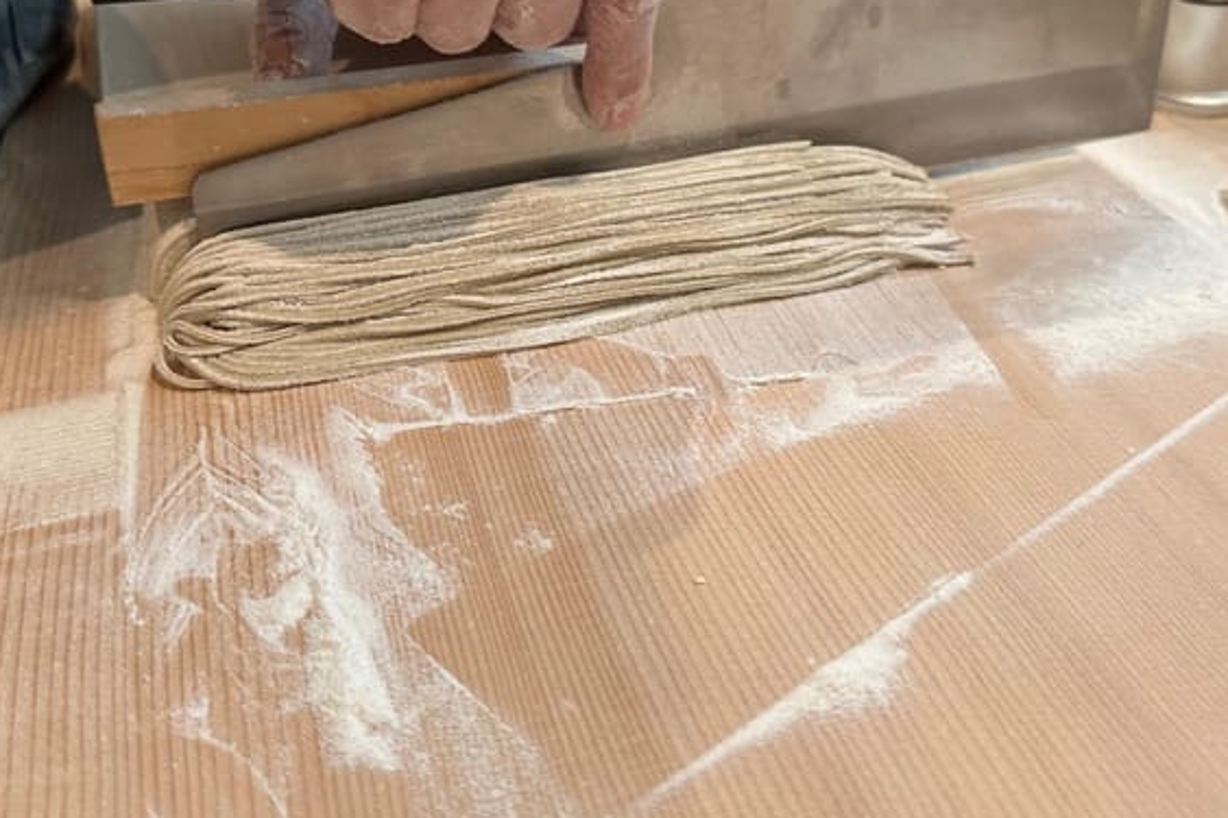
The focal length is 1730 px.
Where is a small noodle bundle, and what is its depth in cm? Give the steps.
Pixel: (535, 260)
Edges: (162, 319), (947, 201)
Span in pixels = √((947 − 162)² + (319 − 201)²) = 794 px
Actual span ≈ 25.0 cm
Distance = focal length × actual span / span in pixels = 1730 × 25.0 / 794 = 54.5 cm
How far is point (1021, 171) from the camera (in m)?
0.62
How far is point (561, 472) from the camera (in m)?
0.49
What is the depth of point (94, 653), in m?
0.44
